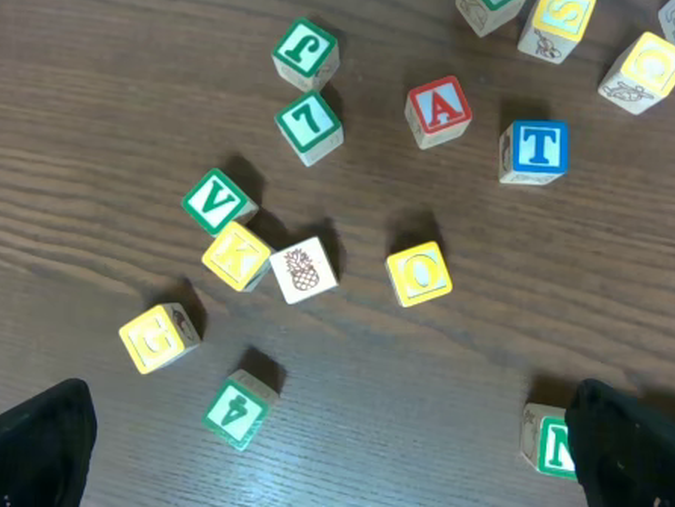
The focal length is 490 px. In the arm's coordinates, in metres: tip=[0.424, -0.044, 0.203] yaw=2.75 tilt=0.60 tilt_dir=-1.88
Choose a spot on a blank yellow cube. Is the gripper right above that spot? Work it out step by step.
Blank yellow cube: at (159, 335)
Going straight down, the gripper lands at: (341, 338)
Error right in the image ≈ -0.104 m
Error up in the image ≈ 0.003 m
Image right, in the arm's axes = (cos(yaw), sin(yaw)) = (cos(2.75), sin(2.75)) = (-0.924, 0.382)
Image up, in the arm's axes = (-sin(yaw), cos(yaw)) = (-0.382, -0.924)
Move = error right × image right + error up × image up = -0.104 × (-0.924, 0.382) + 0.003 × (-0.382, -0.924) = (0.095, -0.042) m
Target = tip + move = (0.424, -0.044) + (0.095, -0.042) = (0.519, -0.086) m
Distance to move = √(0.095² + (-0.042)²) = 0.104 m
Lined up (within 0.02 m)? 0.104 ≥ 0.02, so no
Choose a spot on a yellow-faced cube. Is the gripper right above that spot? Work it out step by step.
Yellow-faced cube: at (415, 265)
Going straight down, the gripper lands at: (341, 338)
Error right in the image ≈ 0.041 m
Error up in the image ≈ 0.043 m
Image right, in the arm's axes = (cos(yaw), sin(yaw)) = (cos(2.75), sin(2.75)) = (-0.924, 0.382)
Image up, in the arm's axes = (-sin(yaw), cos(yaw)) = (-0.382, -0.924)
Move = error right × image right + error up × image up = 0.041 × (-0.924, 0.382) + 0.043 × (-0.382, -0.924) = (-0.054, -0.024) m
Target = tip + move = (0.424, -0.044) + (-0.054, -0.024) = (0.370, -0.068) m
Distance to move = √((-0.054)² + (-0.024)²) = 0.059 m
Lined up (within 0.02 m)? 0.059 ≥ 0.02, so no
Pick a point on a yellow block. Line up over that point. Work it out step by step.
Yellow block: at (657, 61)
Going straight down, the gripper lands at: (341, 338)
Error right in the image ≈ 0.180 m
Error up in the image ≈ 0.160 m
Image right, in the arm's axes = (cos(yaw), sin(yaw)) = (cos(2.75), sin(2.75)) = (-0.924, 0.382)
Image up, in the arm's axes = (-sin(yaw), cos(yaw)) = (-0.382, -0.924)
Move = error right × image right + error up × image up = 0.180 × (-0.924, 0.382) + 0.160 × (-0.382, -0.924) = (-0.227, -0.079) m
Target = tip + move = (0.424, -0.044) + (-0.227, -0.079) = (0.197, -0.123) m
Distance to move = √((-0.227)² + (-0.079)²) = 0.240 m
Lined up before moving (within 0.02 m)? 0.240 ≥ 0.02, so no
